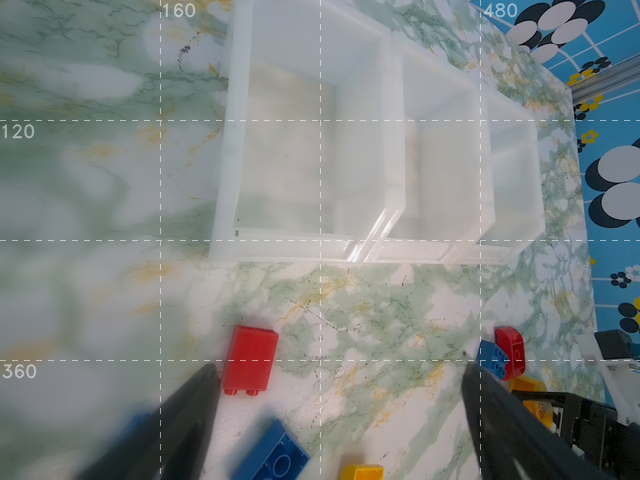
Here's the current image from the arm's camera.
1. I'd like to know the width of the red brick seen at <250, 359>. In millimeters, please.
35 mm
